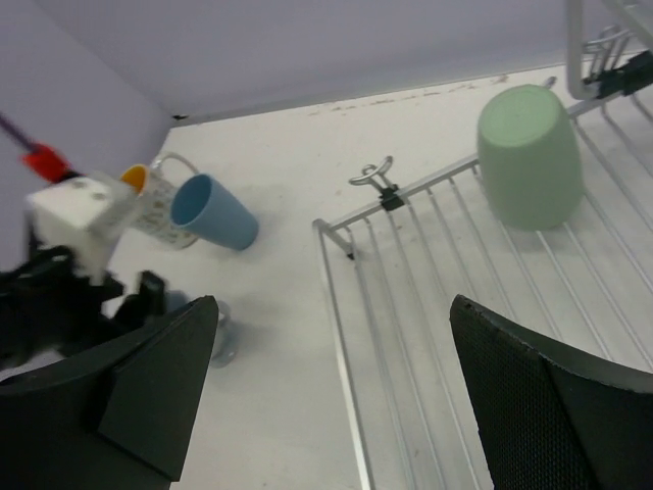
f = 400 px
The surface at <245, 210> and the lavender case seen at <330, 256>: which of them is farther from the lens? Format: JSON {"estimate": null}
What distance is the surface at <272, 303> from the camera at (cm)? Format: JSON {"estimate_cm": 50.9}
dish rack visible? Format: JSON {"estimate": true}
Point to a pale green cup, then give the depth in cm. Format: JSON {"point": [531, 153], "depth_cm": 26.4}
